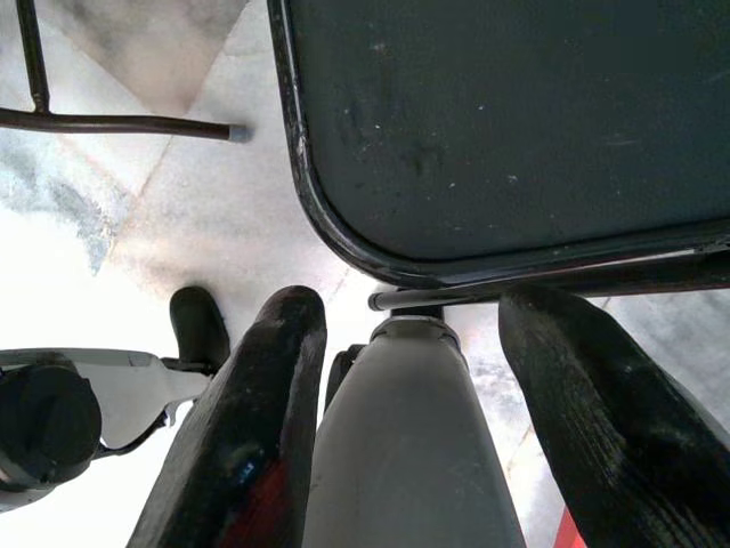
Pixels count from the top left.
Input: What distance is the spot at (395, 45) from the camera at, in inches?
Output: 8.5in
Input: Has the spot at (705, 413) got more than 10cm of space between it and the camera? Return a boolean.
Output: False
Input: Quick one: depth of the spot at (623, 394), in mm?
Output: 62mm
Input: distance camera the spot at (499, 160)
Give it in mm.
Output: 211mm
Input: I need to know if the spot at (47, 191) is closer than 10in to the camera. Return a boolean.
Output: False
